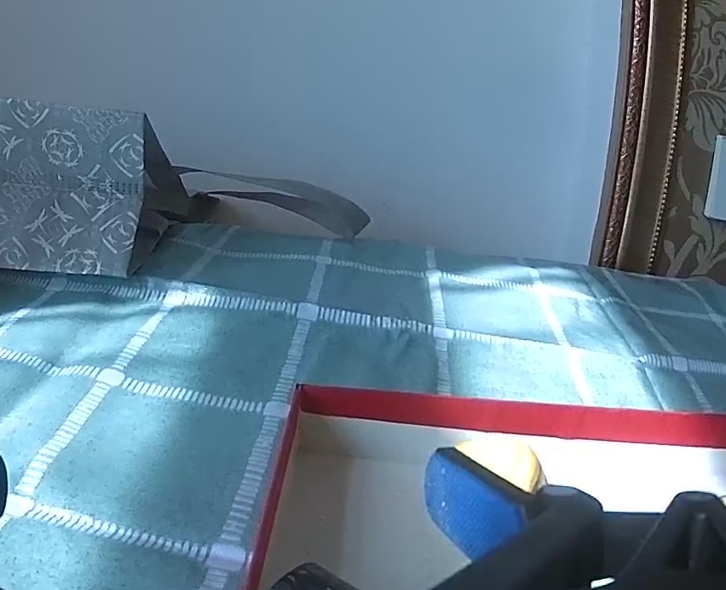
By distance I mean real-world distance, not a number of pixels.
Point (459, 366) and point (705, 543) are 0.294 m apart.
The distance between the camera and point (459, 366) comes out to 0.381 m.
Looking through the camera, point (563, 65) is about 0.639 m away.
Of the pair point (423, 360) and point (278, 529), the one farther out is point (423, 360).
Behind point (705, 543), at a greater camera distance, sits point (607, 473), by 0.191 m.
